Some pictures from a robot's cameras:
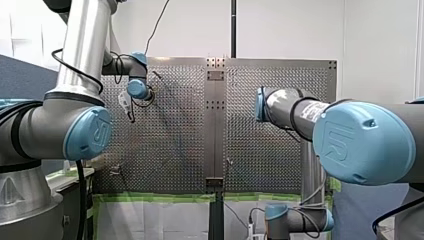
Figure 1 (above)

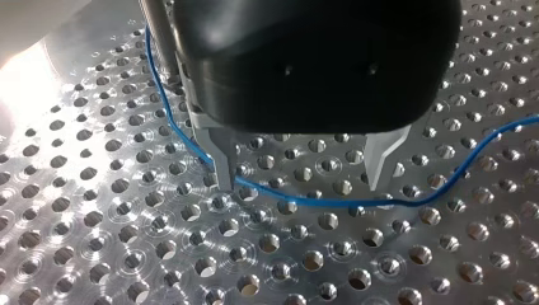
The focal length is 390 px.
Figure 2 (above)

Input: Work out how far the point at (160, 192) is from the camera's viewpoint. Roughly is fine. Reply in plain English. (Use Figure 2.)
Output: From where the picture was taken, the point at (160, 192) is about 188 mm away.
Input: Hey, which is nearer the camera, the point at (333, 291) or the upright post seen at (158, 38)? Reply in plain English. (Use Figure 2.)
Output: Between the point at (333, 291) and the upright post seen at (158, 38), the lens is nearest to the point at (333, 291).
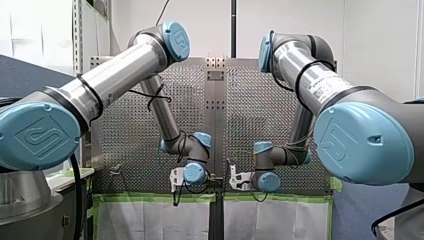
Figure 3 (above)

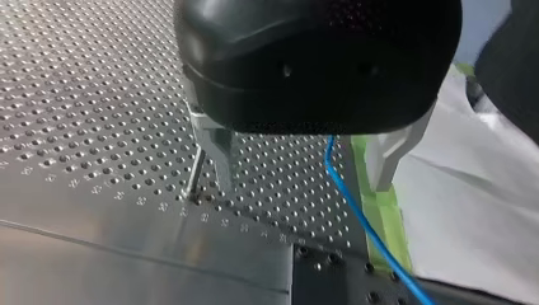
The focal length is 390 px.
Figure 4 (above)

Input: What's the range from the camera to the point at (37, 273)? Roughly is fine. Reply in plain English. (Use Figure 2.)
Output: In camera coordinates, the point at (37, 273) has a depth of 165 mm.
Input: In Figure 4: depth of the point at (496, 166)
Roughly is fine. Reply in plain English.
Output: The estimated depth of the point at (496, 166) from the camera is 641 mm.
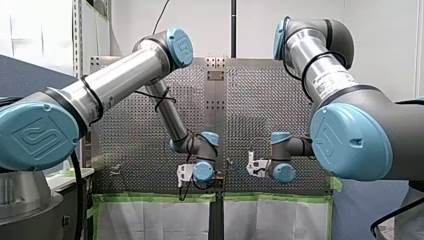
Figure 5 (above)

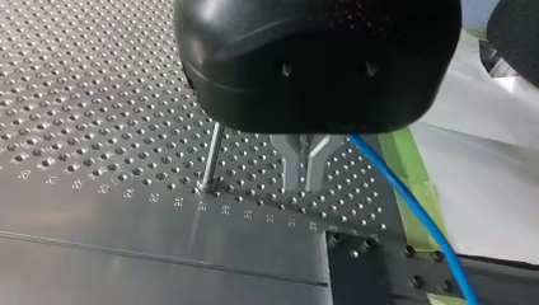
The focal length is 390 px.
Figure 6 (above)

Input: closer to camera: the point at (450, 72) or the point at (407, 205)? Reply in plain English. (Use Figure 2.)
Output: Weighing the point at (450, 72) against the point at (407, 205) for camera distance, the nearer is the point at (407, 205).
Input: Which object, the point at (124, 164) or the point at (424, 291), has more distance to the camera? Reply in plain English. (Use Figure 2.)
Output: Of the pair the point at (124, 164) and the point at (424, 291), the one farther out is the point at (124, 164).
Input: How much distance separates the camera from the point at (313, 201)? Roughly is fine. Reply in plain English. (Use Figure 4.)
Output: Seen from the camera, the point at (313, 201) lies at a depth of 432 mm.
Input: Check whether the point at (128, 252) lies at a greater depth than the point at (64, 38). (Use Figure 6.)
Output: No.
